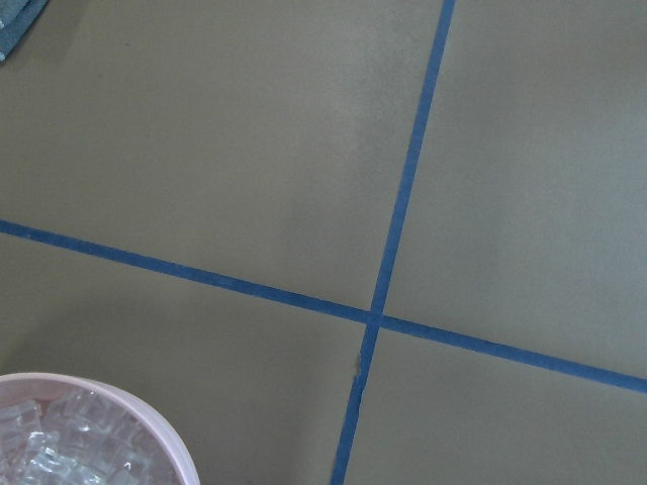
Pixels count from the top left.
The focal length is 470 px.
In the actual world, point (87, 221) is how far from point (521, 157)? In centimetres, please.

35.9 centimetres

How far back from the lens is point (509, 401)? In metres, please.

0.353 metres

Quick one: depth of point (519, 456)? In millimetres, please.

347 millimetres

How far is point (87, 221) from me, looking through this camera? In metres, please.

0.383 metres

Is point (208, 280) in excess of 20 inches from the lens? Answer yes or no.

No

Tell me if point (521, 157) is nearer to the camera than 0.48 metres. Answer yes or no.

Yes

